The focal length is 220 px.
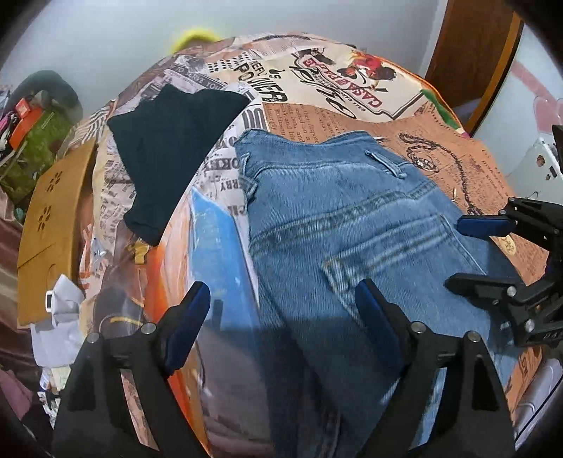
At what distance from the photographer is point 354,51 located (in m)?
0.450

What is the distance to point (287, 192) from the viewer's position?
14.5 centimetres

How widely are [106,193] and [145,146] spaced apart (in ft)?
0.371

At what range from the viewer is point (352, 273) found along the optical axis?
11.5 cm

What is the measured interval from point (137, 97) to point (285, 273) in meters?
0.616

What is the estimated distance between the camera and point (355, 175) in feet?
0.535

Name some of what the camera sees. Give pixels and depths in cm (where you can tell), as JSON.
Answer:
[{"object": "wooden door", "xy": [472, 53]}, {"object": "printed bedspread", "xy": [317, 85], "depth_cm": 37.0}, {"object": "dark folded garment", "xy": [169, 148], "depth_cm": 31.3}, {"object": "wooden board", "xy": [53, 226]}]

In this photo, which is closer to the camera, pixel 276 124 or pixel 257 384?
pixel 257 384

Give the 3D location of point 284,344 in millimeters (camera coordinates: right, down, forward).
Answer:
(1, 67, 111)

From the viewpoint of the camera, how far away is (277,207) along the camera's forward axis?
13.8 centimetres

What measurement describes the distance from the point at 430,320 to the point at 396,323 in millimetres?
54

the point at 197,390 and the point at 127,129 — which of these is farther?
the point at 127,129

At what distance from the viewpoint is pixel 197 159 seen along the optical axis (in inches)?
10.23

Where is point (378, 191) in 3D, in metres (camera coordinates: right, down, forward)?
(0.074, -0.027, 0.154)

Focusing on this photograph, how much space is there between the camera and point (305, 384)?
94mm

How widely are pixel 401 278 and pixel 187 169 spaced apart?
0.273m

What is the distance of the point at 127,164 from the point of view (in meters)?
0.312

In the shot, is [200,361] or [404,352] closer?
[404,352]
